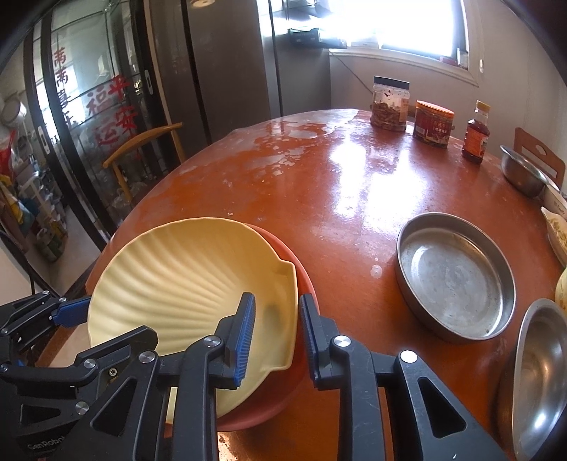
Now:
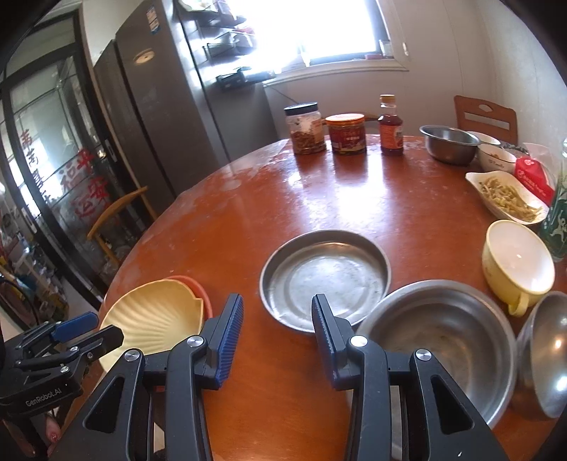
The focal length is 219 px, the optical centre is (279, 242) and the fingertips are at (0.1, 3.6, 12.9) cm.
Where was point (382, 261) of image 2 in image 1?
[503, 271]
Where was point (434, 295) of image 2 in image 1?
[545, 315]
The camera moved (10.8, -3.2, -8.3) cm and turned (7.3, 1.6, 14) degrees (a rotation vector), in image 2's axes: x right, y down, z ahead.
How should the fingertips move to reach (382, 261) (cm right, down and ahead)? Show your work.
Match in image 1: (503, 271)
Lens distortion: too large to triangulate
Depth ≈ 21.7 cm
Right of the camera ≈ 11.0 cm
Down from the camera ≈ 2.0 cm
From the fingertips = (right, down, depth) − fingertips = (11.0, 2.0, 21.7) − (0.1, 3.6, 12.9) = (10.9, -1.6, 8.8) cm
Between the fingers? no
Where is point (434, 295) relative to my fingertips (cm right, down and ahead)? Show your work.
Match in image 1: (545, 315)
Lens distortion: too large to triangulate
Depth ≈ 14.7 cm
Right of the camera ≈ 13.1 cm
Down from the camera ≈ 4.5 cm
From the fingertips = (right, down, depth) − fingertips = (13.1, 4.5, 14.7) − (0.1, 3.6, 12.9) = (13.0, 0.9, 1.8) cm
Between the fingers? no
